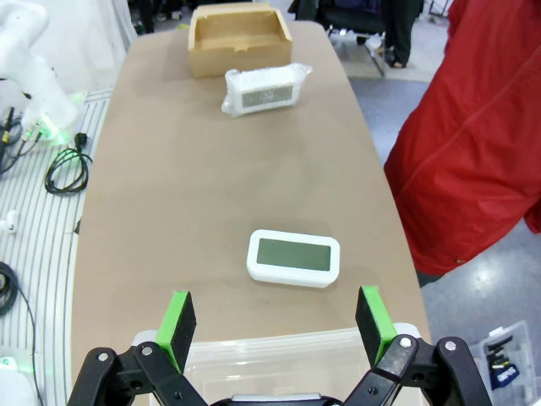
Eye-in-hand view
please estimate depth for the surface at (428, 241)
Use centimetres. Roughly is fine. Just the number.
=> 61
Say the depth of the surface at (224, 281). Use centimetres. Roughly is fine. Just the number.
=> 47
So is the surface at (147, 112) further from the camera than 42 cm, would you say? Return a boolean.
=> True
Checking: how far is the surface at (146, 255) from my camera right now? Use centimetres. Roughly is fine. Just the number.
=> 49
Check: the surface at (303, 145) nearer than 100 cm to camera? Return a boolean.
=> True
Tell me the distance from the camera to the surface at (367, 17). Use centimetres. Roughly is fine. Just the number.
=> 185
Quick check: how far is the surface at (367, 17) from the surface at (428, 241)? Use centimetres. Roughly is fine. Just the number.
=> 195
